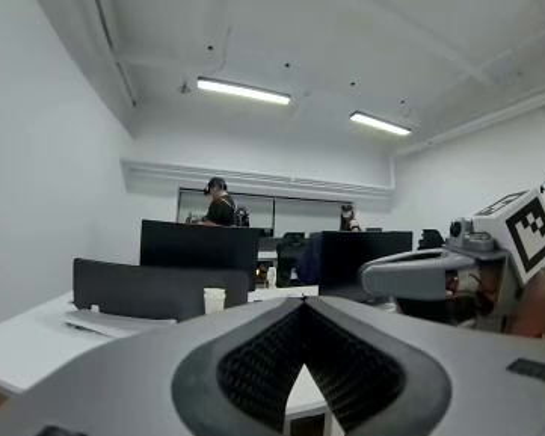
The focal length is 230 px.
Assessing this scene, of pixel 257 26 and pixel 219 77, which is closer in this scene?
pixel 257 26

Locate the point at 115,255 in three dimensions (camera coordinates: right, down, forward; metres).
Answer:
(-2.417, 0.636, 3.249)

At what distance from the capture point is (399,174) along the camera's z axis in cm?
447.6

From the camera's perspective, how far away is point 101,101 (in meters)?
2.37

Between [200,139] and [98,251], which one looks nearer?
[98,251]

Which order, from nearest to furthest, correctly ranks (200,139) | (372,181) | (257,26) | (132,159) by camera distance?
(257,26) → (132,159) → (200,139) → (372,181)

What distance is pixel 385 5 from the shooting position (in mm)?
1569

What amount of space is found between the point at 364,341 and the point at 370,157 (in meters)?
5.21

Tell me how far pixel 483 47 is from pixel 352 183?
320.6cm

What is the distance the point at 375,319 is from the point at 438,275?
0.470 feet

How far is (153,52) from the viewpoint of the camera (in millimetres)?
2529

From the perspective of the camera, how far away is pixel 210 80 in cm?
247.0

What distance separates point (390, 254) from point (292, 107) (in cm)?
353.8

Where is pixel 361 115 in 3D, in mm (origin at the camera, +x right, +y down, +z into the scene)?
(1309, -1508, 2970)

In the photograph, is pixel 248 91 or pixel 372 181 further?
pixel 372 181

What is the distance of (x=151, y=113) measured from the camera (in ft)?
12.12

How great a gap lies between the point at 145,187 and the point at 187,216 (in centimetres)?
90.6

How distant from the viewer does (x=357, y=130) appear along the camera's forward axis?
441.9 centimetres

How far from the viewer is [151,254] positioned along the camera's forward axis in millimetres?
1151

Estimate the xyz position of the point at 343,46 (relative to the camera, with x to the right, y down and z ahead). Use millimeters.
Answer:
(885, -2224, 2339)

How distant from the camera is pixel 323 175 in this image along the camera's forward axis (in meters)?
4.40

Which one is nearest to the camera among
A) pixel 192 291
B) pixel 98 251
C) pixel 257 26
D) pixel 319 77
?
pixel 192 291

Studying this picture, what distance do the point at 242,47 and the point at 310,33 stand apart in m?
0.94
